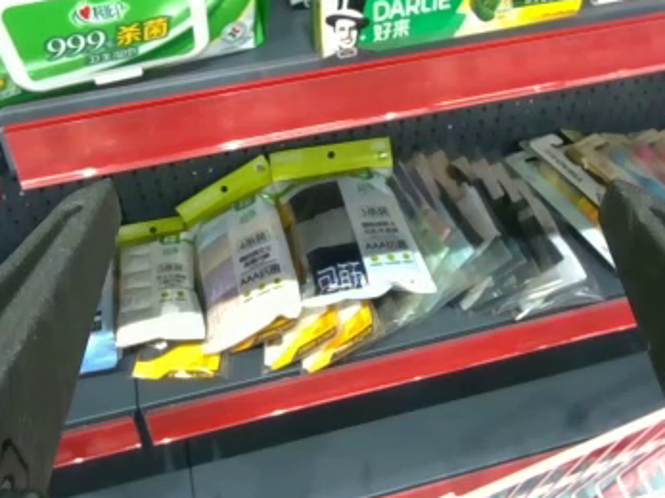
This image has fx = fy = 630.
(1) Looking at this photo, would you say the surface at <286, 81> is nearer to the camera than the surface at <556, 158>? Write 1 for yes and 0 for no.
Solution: 1
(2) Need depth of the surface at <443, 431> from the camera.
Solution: 100.9 cm
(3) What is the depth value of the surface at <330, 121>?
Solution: 39.9 cm
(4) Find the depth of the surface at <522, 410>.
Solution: 102.8 cm
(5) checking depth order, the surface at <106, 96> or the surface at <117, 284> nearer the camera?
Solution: The surface at <106, 96>
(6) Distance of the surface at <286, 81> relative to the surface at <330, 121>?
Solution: 3.8 cm
